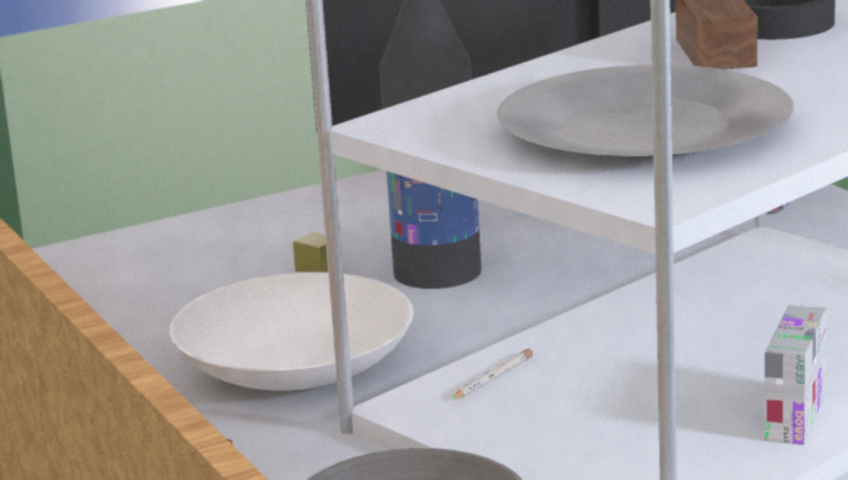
Q1. Can you tell if the bowl located at <288, 329> is more than 1 m away from the camera?
A1. yes

Q2. What's the distance to the block located at <717, 33> from the camera position?
A2. 1.50 m

Q3. Out of the box located at <795, 374> and the spot at pixel <456, 335>, which one is the farther away?
A3. the spot at pixel <456, 335>

Q4. I want to know how far the block located at <717, 33> is from the bowl located at <288, 329>.
A4. 0.43 m

Q5. How far away does the spot at pixel <317, 315> sit from the point where this was shot?
A5. 1.69 m

